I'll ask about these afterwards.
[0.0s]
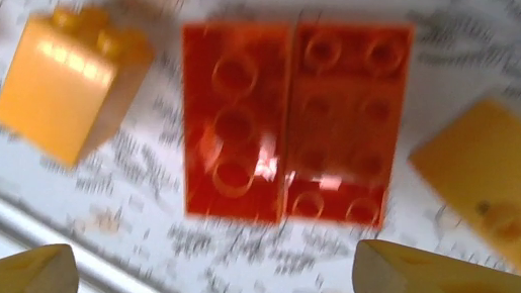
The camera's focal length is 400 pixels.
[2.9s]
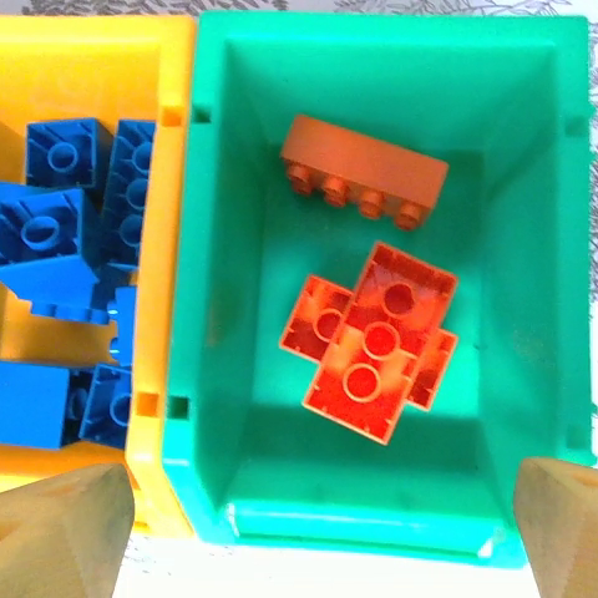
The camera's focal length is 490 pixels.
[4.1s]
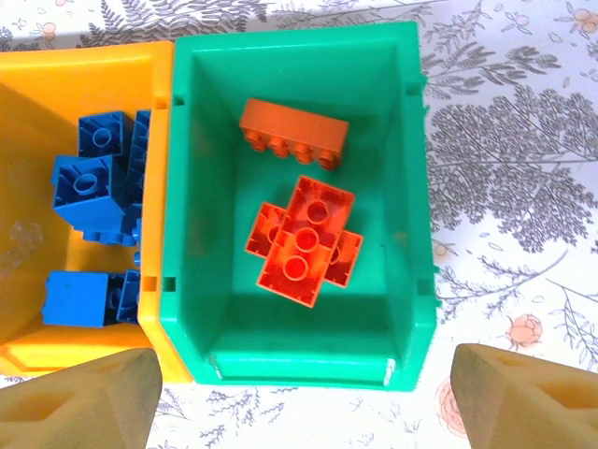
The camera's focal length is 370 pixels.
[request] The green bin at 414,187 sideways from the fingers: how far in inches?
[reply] Right 1.9 inches.
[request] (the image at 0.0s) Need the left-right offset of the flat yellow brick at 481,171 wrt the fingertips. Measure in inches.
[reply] Right 3.1 inches.
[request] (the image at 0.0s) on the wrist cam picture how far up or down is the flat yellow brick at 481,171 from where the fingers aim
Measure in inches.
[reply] Up 0.2 inches.
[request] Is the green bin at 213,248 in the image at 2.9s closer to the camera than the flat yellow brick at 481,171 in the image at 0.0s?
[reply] No.
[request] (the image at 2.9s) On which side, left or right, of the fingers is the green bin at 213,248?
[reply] Left.
